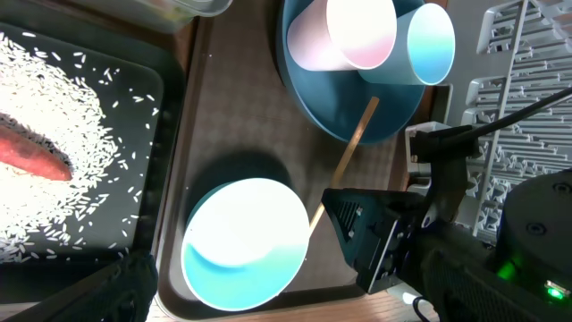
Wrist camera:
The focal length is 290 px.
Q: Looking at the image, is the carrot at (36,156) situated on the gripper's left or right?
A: left
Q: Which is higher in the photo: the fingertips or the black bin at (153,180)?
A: The black bin at (153,180).
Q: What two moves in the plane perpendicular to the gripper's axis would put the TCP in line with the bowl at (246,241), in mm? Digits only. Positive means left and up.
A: +42, -132
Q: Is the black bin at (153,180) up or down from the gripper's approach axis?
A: down
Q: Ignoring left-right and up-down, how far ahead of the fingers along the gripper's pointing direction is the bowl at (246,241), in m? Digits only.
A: 0.160
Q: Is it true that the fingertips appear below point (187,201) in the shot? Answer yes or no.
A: Yes.
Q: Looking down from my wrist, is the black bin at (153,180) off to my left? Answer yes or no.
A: Yes.
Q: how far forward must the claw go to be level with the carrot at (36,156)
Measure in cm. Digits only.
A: 10.5
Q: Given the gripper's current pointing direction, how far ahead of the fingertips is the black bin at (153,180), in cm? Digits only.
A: 14.2
